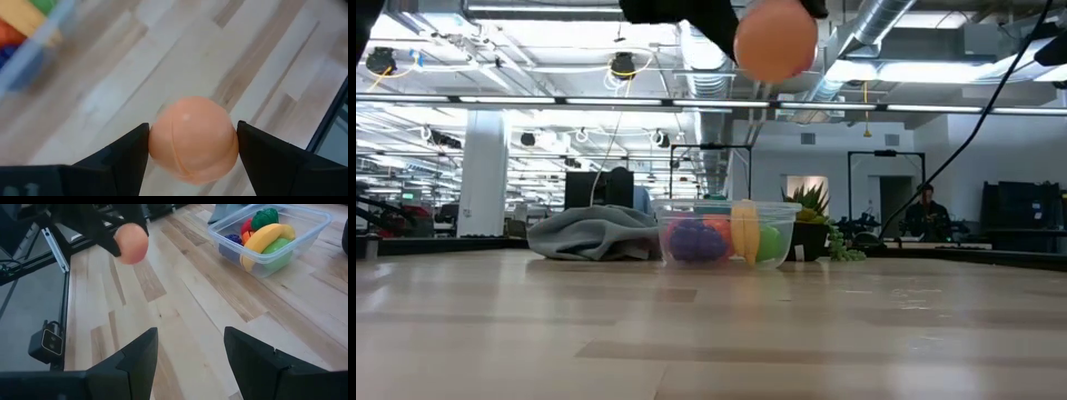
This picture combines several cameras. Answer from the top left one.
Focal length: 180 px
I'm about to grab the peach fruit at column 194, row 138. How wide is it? 5.0 cm.
